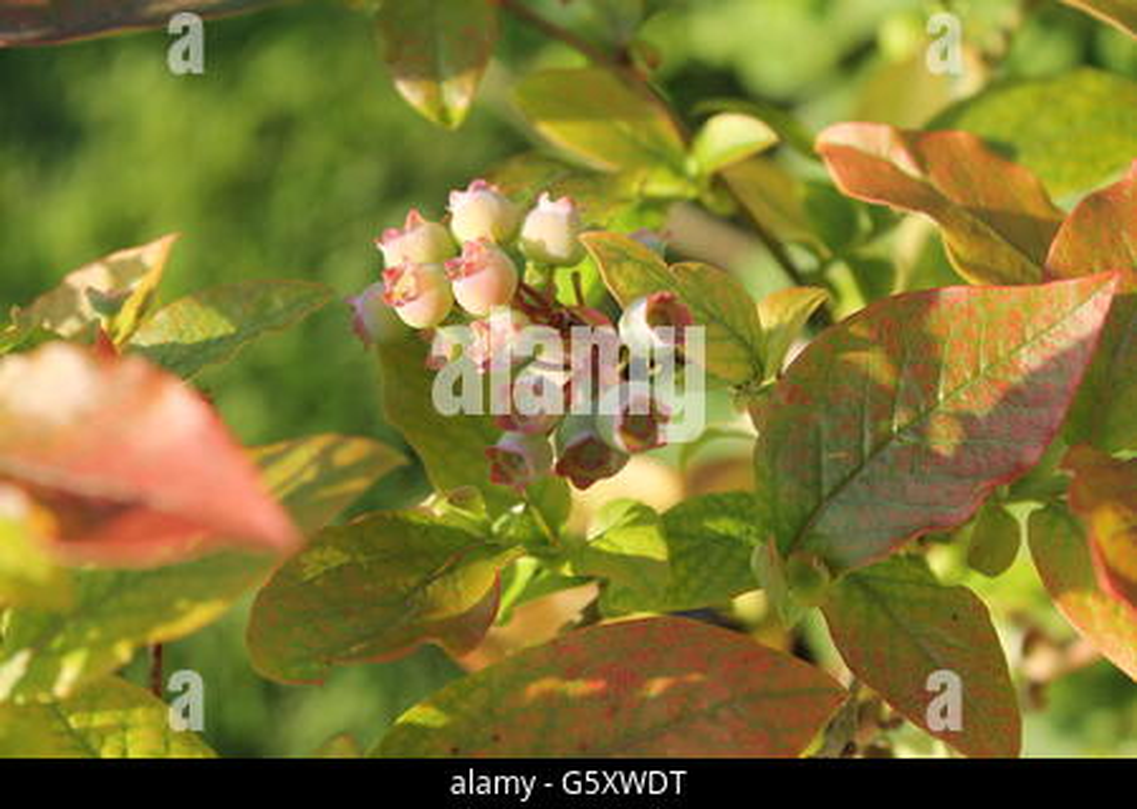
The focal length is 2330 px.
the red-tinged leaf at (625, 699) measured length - 1.7in
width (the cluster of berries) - 1.4in
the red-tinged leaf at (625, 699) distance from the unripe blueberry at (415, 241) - 2.4in
